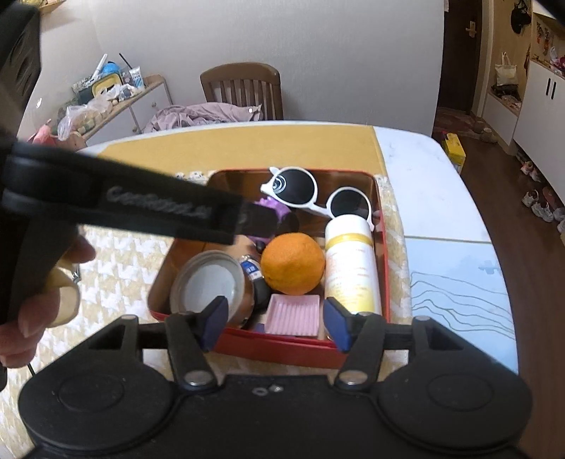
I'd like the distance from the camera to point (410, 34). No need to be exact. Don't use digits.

Twenty-eight inches.

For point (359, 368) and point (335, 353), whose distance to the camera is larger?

Point (335, 353).

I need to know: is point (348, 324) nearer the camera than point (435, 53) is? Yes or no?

Yes.

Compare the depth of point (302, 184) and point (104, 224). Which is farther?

Point (302, 184).

